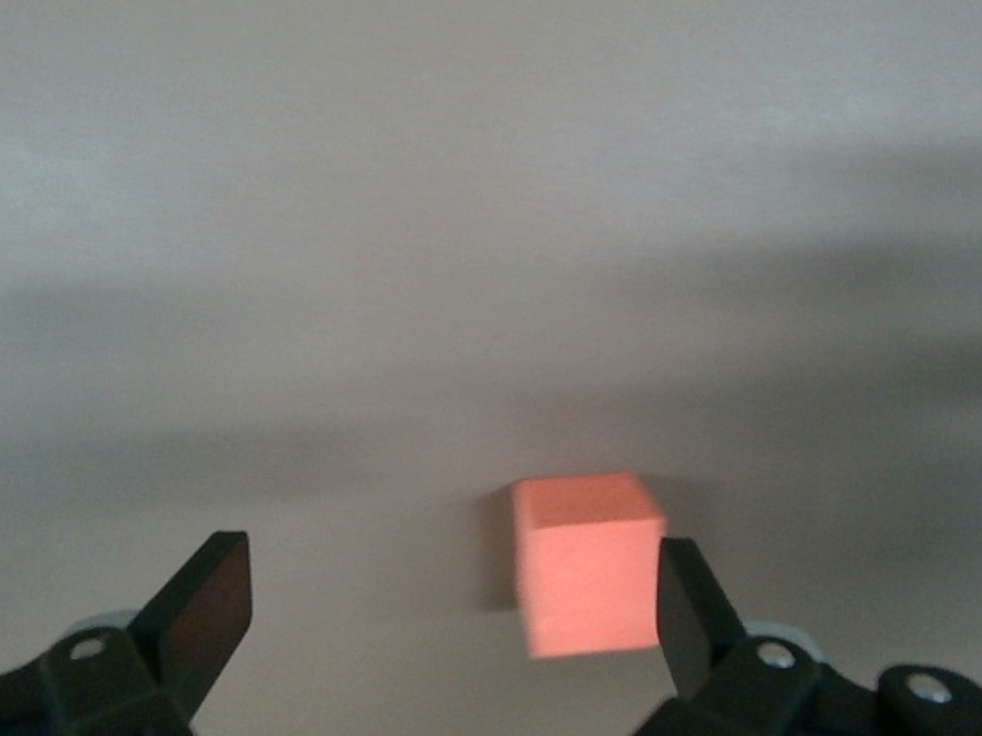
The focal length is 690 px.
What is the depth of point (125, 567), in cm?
35.1
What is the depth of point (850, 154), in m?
0.351
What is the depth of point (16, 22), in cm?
31.5
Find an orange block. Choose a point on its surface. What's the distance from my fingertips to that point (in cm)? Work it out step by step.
Where the fingertips would meet: pixel (455, 576), depth ≈ 16.4 cm
Orange block: pixel (586, 585), depth ≈ 31.2 cm
Forward = object depth - fingertip depth = 31.2 - 16.4 = 14.8 cm
Right of the fingertips ≈ 5.0 cm
Down from the fingertips ≈ 6.0 cm
Straight-line distance = √(forward² + right² + down²) = √(14.8² + 5.0² + 6.0²) = 16.7 cm
